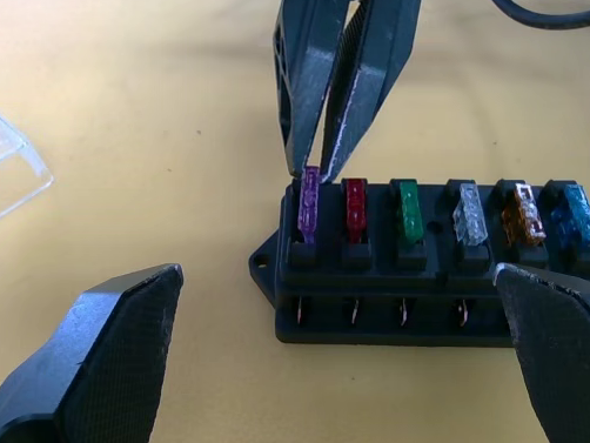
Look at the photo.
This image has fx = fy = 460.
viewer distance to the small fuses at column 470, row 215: 5.2 inches.
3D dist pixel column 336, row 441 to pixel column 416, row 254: 2.3 inches.
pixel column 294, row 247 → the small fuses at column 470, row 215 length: 2.0 inches.
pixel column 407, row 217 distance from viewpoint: 5.1 inches.
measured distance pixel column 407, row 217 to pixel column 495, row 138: 3.8 inches.
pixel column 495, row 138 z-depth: 8.0 inches.
